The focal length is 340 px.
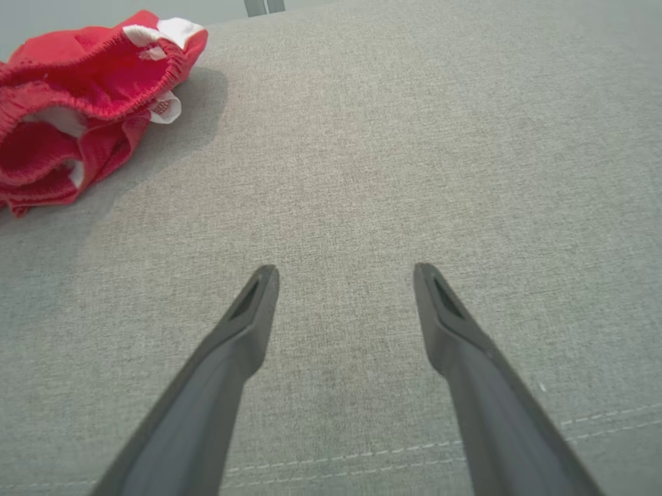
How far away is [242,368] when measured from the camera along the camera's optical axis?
7.9 centimetres

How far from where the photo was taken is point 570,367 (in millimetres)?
148

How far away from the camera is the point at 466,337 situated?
78mm

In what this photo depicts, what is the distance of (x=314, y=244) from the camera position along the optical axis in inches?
7.16

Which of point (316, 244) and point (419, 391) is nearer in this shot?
point (419, 391)

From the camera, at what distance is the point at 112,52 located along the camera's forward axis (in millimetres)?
194

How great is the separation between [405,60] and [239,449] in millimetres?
286

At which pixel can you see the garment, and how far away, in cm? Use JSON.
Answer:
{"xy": [43, 104], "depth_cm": 17.0}

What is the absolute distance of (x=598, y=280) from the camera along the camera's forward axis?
0.526ft

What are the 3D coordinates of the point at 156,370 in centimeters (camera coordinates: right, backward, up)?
(-8.3, -16.2, -5.9)

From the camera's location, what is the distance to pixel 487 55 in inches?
10.31

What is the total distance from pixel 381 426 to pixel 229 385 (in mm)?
98

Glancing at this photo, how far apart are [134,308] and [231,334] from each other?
125 mm

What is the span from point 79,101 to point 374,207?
0.564 feet

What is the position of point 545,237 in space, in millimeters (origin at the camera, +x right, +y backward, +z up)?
(110, -173, 5)

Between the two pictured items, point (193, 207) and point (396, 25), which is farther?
point (396, 25)

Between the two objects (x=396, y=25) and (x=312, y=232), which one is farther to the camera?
(x=396, y=25)

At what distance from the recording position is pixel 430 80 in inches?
9.77
